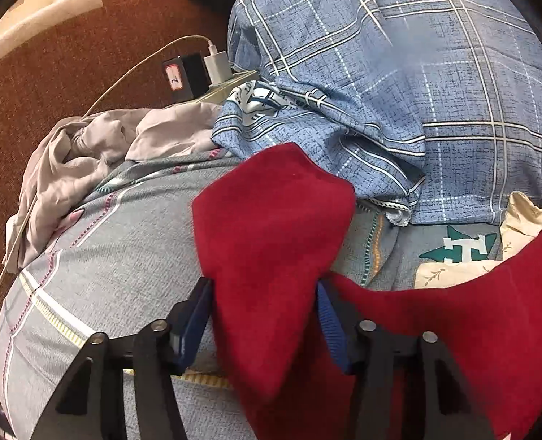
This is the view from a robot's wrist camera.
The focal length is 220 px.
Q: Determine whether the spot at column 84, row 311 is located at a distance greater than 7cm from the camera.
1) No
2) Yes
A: 2
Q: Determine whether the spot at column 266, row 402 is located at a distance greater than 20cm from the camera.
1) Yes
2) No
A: 2
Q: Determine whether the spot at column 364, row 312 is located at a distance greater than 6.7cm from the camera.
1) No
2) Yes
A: 2
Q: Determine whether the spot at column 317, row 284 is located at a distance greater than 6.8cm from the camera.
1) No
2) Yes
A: 2
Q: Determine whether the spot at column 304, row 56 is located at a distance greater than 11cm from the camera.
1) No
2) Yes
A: 2
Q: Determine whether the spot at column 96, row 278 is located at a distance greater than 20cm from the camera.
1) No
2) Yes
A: 1
